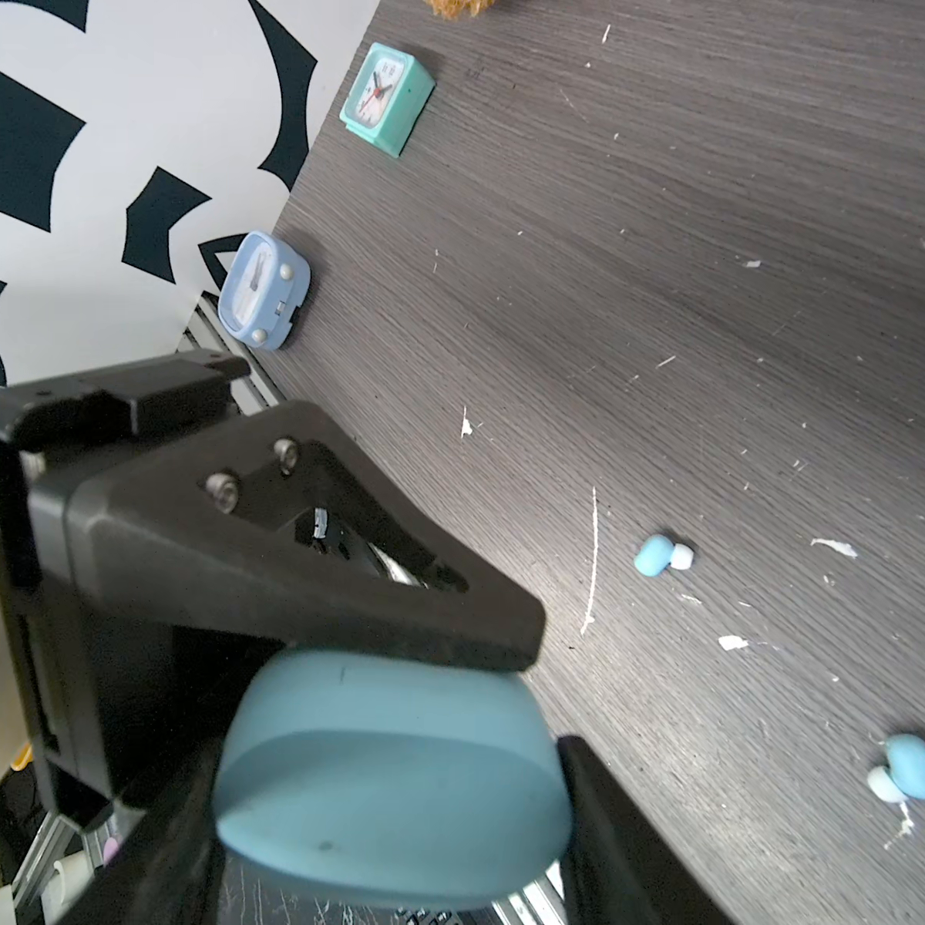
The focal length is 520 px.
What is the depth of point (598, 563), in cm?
29.5
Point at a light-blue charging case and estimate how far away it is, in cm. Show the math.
Pixel: (391, 795)
Endpoints: (220, 762), (570, 806)
Span in the image = sqrt((570 - 220)^2 + (806 - 762)^2) = 353 px
Actual span: about 5.6 cm
Distance from the camera = focal length * actual span / span in the image = 520 * 5.6 / 353 = 8.2 cm
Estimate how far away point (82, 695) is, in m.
0.10
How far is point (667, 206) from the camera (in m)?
0.29
